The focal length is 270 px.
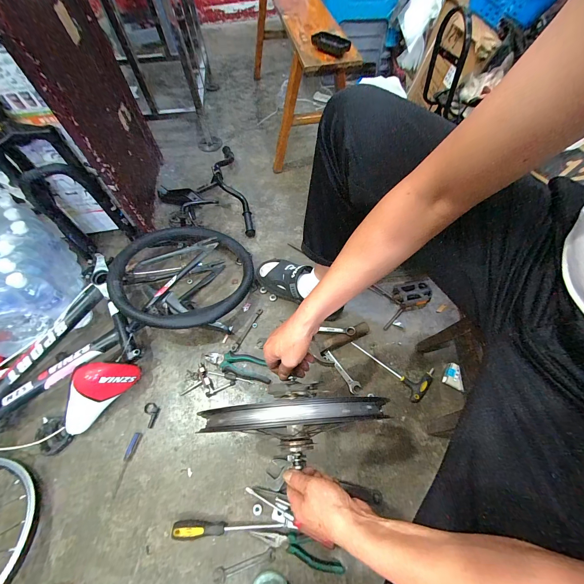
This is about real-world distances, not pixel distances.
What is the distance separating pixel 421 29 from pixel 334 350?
51.09 inches

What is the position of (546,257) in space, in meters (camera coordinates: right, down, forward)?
(0.315, -0.043, 0.331)

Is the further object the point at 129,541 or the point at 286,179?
the point at 286,179

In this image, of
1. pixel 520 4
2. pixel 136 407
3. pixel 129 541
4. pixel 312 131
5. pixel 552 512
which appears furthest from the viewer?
pixel 312 131

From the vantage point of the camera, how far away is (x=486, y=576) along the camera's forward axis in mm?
239

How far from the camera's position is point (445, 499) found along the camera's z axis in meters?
0.342

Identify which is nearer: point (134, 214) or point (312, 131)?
point (134, 214)

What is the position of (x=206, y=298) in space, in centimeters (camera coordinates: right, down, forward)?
(-25.9, 2.0, 81.2)

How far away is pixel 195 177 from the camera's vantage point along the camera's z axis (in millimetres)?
1070

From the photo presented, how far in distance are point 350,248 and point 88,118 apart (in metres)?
0.759

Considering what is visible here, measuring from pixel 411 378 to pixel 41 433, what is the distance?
2.912 ft

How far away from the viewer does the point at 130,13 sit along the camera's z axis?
1.139m

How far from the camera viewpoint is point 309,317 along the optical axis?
1.336 feet

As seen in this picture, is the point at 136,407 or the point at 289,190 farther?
the point at 289,190

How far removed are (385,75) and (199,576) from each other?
2.012m

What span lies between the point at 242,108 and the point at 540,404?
1.545 m

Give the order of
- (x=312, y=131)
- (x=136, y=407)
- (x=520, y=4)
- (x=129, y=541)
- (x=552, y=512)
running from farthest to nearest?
(x=312, y=131), (x=520, y=4), (x=136, y=407), (x=129, y=541), (x=552, y=512)

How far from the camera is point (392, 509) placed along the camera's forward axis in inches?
21.57

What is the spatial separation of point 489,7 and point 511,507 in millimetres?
1235

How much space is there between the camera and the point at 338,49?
26.95 inches

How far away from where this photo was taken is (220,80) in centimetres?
136.1

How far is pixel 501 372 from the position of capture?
35.8cm

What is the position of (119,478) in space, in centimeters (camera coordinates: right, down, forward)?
(-38.0, 41.1, 59.2)
